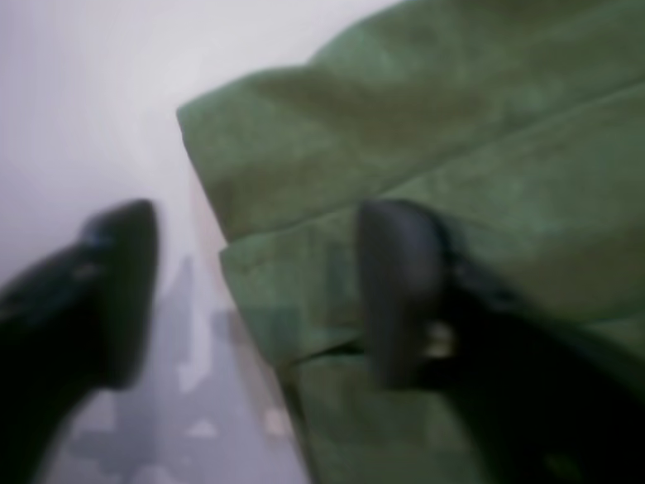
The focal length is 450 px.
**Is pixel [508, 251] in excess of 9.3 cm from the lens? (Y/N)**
Y

